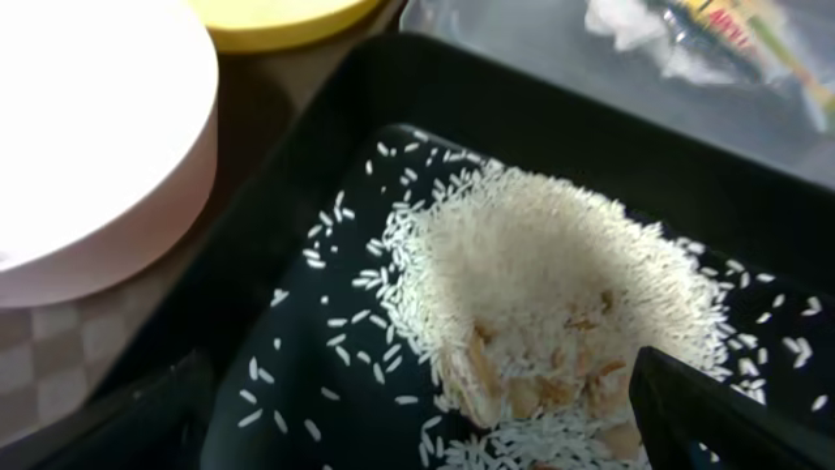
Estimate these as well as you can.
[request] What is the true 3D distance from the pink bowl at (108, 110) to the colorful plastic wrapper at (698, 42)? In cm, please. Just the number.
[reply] 26.7
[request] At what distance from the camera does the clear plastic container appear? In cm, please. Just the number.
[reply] 21.9
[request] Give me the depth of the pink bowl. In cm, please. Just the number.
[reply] 16.4
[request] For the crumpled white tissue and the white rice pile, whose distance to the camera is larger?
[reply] crumpled white tissue
